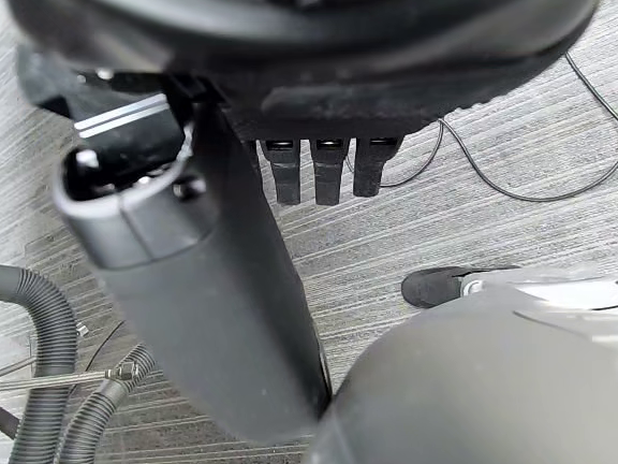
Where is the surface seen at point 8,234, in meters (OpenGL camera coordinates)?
(-1.030, -0.009, -1.098)

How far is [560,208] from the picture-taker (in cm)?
50.9

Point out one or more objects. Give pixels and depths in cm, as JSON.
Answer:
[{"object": "grey striped floor", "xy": [473, 234], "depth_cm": 55.3}]

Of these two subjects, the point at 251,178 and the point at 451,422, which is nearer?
the point at 251,178

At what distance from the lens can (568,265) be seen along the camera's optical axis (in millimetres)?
501

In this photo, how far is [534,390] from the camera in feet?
0.305

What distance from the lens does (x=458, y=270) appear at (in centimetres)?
54.3

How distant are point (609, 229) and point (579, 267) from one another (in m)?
0.070

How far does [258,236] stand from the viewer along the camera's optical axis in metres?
0.060

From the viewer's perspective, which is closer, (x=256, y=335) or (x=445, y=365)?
(x=256, y=335)

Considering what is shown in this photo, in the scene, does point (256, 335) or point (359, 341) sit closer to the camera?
point (256, 335)

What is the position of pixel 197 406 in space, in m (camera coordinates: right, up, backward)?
(-0.024, -0.038, -0.072)

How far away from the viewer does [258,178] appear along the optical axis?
6.5cm

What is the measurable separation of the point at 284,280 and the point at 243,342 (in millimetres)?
14

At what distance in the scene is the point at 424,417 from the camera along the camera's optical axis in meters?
0.088

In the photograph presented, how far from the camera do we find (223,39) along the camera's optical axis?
0.137 feet

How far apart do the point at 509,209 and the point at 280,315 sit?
1.895ft
